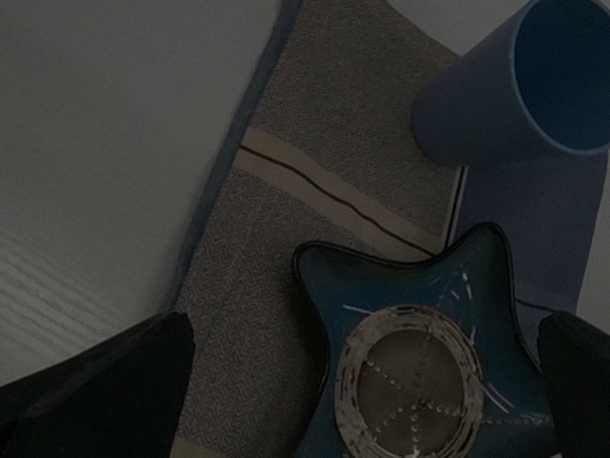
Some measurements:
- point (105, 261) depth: 323 millimeters.
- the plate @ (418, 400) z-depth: 364 millimeters.
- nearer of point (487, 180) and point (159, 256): Point (159, 256).
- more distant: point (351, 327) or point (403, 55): Point (403, 55).
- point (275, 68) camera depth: 379 millimeters.
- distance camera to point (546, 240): 429 millimeters.
